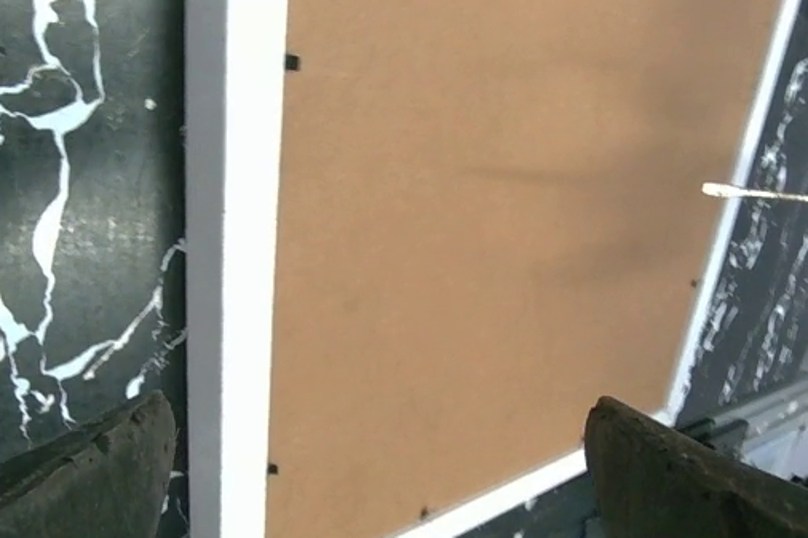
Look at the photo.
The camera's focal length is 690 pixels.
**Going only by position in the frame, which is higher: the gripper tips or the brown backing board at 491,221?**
The brown backing board at 491,221 is higher in the frame.

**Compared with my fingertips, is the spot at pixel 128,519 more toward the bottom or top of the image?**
The spot at pixel 128,519 is nearer the bottom of the image than the fingertips.

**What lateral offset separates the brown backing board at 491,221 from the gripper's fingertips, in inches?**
1.7 in to the right, roughly.

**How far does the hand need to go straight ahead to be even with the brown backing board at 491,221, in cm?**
About 13.0 cm.

